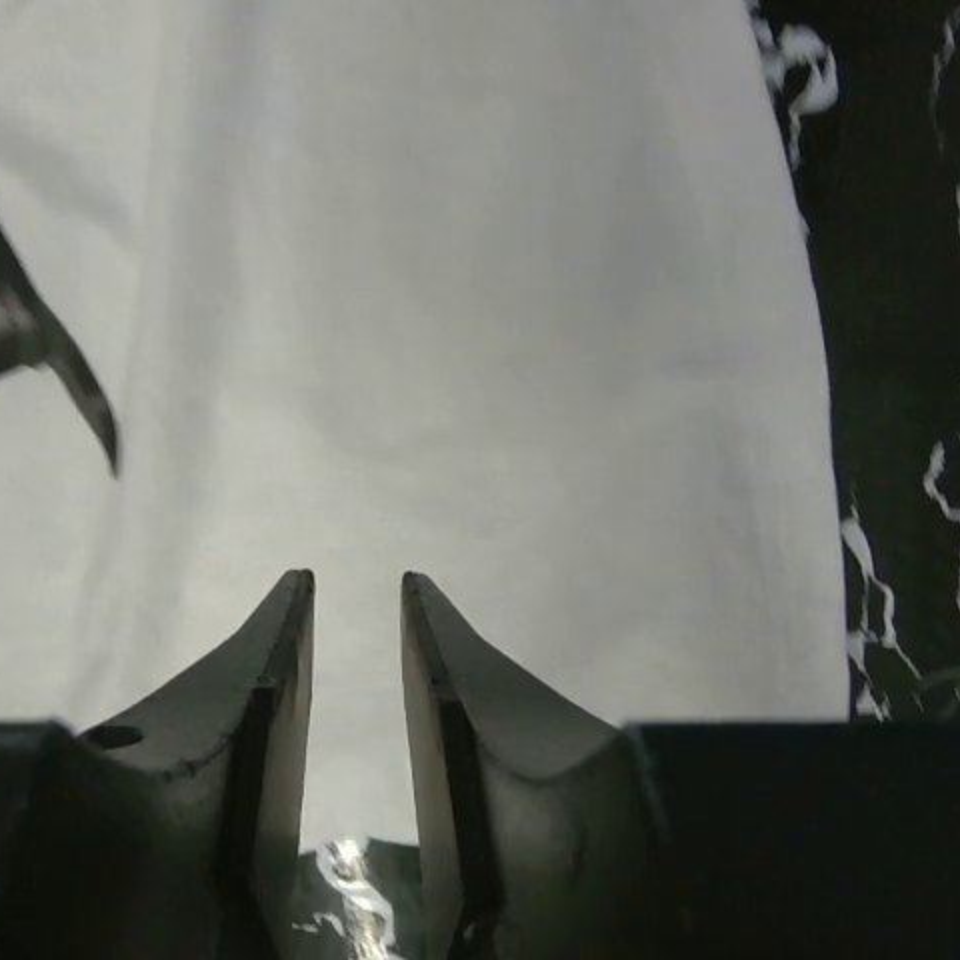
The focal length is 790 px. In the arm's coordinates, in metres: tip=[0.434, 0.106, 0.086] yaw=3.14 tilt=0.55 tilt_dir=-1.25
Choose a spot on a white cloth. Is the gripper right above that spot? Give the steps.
White cloth: pixel (429, 285)
Spot straight below the gripper: (411, 461)
Error right in the picture ≈ 0.005 m
Error up in the picture ≈ 0.049 m
Picture right, in the arm's axes = (cos(yaw), sin(yaw)) = (cos(3.14), sin(3.14)) = (-1.000, 0.002)
Picture up, in the arm's axes = (-sin(yaw), cos(yaw)) = (-0.002, -1.000)
Move = error right × picture right + error up × picture up = 0.005 × (-1.000, 0.002) + 0.049 × (-0.002, -1.000) = (-0.005, -0.049) m
Goal = tip + move = (0.434, 0.106) + (-0.005, -0.049) = (0.429, 0.057) m
Length of the move = √((-0.005)² + (-0.049)²) = 0.049 m
Lined up (within 0.02 m)? 0.049 ≥ 0.02, so no
